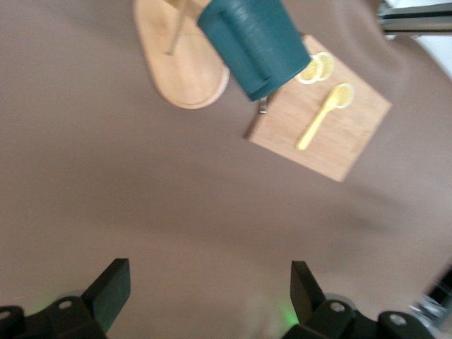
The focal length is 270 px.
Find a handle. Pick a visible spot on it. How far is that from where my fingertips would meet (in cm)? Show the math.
Where the fingertips would meet: pixel (211, 276), depth ≈ 16.4 cm
Handle: pixel (309, 132), depth ≈ 63.4 cm
Forward = object depth - fingertip depth = 63.4 - 16.4 = 47.0 cm
Right of the fingertips ≈ 19.9 cm
Down from the fingertips ≈ -15.5 cm
Straight-line distance = √(forward² + right² + down²) = √(47.0² + 19.9² + (-15.5)²) = 53.3 cm
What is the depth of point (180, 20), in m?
0.434
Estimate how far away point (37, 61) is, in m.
0.406
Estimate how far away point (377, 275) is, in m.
1.114
